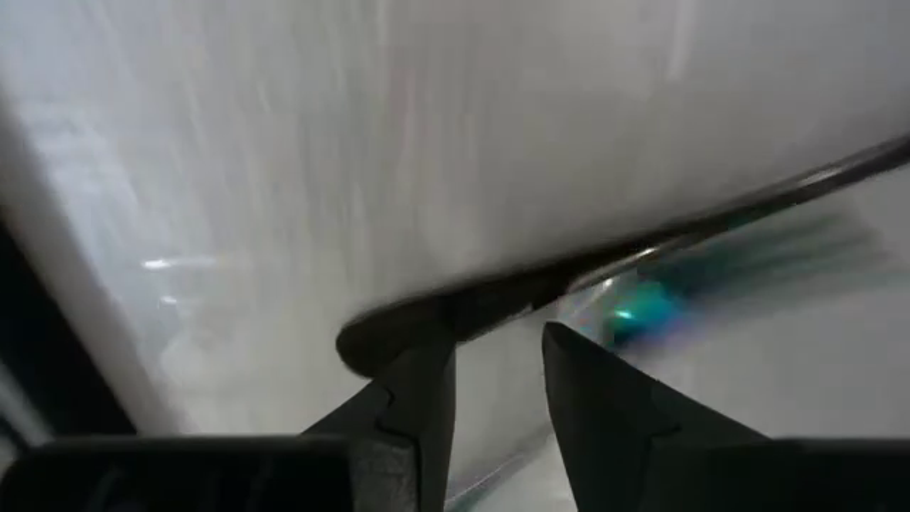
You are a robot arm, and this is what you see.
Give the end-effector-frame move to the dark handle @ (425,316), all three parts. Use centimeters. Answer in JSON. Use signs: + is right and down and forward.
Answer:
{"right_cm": -1.8, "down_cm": -0.6, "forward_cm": 0.0}
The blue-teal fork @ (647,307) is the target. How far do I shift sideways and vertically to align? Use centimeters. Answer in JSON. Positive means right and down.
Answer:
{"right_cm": 3.3, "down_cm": -0.9}
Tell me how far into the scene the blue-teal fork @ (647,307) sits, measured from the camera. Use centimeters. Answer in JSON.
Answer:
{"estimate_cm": 10.5}
